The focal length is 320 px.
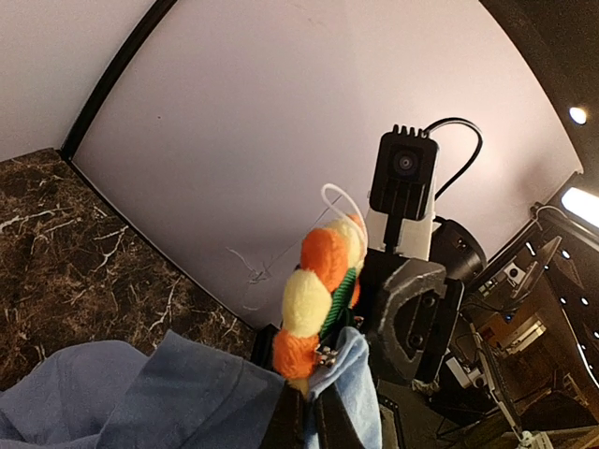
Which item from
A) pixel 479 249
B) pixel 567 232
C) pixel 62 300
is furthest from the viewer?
pixel 567 232

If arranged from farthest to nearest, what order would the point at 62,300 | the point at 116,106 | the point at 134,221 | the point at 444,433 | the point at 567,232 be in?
the point at 444,433 → the point at 134,221 → the point at 116,106 → the point at 567,232 → the point at 62,300

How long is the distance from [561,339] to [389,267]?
4897mm

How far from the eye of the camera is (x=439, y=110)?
61.8 centimetres

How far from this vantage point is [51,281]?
0.431 m

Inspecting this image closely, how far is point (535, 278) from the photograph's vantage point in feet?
2.097

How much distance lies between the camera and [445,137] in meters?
0.637

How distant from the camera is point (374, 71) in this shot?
0.605 m

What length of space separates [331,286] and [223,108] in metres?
0.652

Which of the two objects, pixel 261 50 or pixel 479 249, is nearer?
pixel 479 249

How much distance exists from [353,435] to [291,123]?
25.61 inches

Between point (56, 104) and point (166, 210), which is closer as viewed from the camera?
point (56, 104)

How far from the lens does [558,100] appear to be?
5.590ft

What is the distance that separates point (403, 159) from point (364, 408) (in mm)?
144

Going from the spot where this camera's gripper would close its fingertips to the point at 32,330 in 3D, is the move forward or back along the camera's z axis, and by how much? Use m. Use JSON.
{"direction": "forward", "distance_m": 0.254}

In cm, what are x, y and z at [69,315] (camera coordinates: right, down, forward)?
(-36.8, 15.2, 42.0)

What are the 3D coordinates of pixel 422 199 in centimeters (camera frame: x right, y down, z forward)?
(7.7, -1.4, 18.5)

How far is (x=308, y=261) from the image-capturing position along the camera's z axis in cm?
8.7

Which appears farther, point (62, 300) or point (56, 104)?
point (56, 104)

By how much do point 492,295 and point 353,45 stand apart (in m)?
0.711

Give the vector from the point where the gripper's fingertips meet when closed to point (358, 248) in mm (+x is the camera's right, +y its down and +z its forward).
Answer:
(18, -46, 9)

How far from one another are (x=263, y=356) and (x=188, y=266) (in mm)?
297

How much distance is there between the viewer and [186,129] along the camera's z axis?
2.227 feet

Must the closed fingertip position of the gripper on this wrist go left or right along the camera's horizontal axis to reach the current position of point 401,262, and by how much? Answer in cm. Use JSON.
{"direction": "right", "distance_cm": 5.4}

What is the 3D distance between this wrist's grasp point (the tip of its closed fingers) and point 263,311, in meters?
0.757

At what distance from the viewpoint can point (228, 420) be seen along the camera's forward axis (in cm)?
10.0

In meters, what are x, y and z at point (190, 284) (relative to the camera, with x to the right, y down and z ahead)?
(-0.247, 0.147, 0.721)
